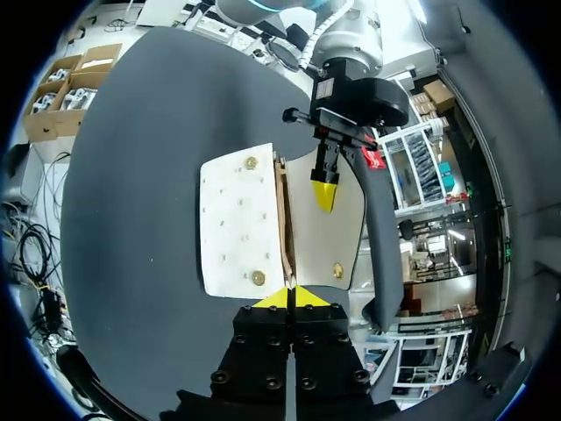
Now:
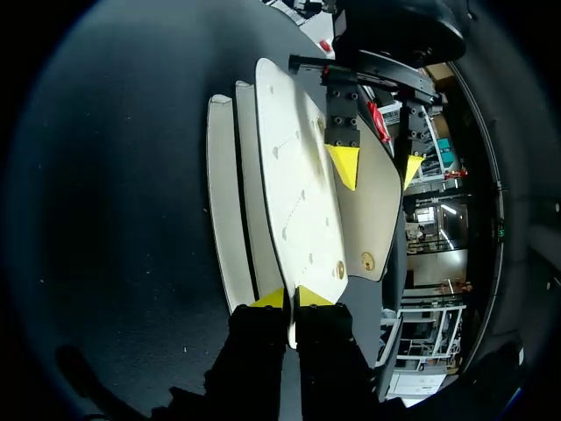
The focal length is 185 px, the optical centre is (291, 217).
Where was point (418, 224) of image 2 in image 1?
[428, 252]
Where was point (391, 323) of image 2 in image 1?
[386, 347]
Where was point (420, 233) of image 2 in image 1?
[430, 262]
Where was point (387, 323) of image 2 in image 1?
[382, 347]
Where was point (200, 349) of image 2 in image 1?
[160, 263]
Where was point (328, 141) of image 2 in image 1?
moved
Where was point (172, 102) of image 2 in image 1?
[169, 146]
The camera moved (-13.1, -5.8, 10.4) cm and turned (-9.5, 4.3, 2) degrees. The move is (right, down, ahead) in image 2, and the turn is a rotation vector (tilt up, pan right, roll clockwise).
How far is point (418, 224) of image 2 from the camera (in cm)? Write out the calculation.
Same point in image 1: (428, 252)
Lens distortion: too large to triangulate
Depth ≈ 436.8 cm
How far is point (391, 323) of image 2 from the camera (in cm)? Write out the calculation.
Same point in image 1: (386, 347)
Lens distortion: too large to triangulate
Depth ≈ 133.9 cm
